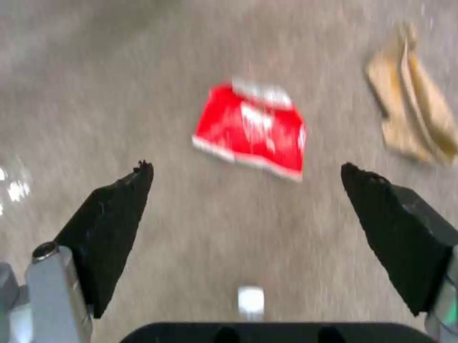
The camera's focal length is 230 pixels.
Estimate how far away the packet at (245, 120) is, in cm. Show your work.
Real span ~ 15.4 cm
Edges: (203, 108), (306, 139)
Apparent span = sqrt((306 - 203)**2 + (139 - 108)**2) = 108 px
Distance = focal length * real span / apparent span = 230 * 15.4 / 108 = 32.8 cm
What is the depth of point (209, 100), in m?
0.338
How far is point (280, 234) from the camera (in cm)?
32.7
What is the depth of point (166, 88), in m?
0.362
